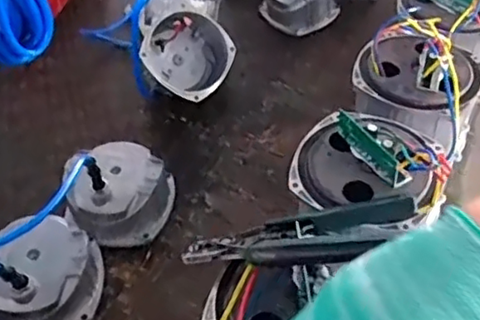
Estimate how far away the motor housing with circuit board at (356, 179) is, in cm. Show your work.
Edge pixels: (291, 157), (434, 182)
Real span: about 13.1 cm
Apparent span = sqrt((434 - 291)^2 + (182 - 157)^2) = 145 px
Focal length: about 590 px
Distance = focal length * real span / apparent span = 590 * 13.1 / 145 = 53.3 cm
